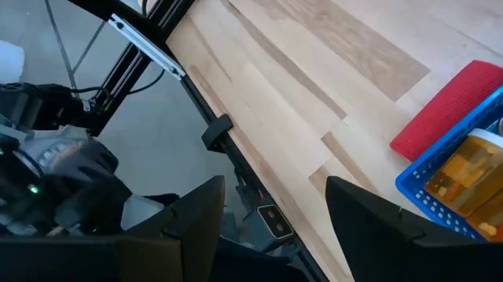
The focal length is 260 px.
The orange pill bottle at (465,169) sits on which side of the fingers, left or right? Right
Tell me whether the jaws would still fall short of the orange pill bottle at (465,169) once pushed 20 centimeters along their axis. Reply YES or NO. NO
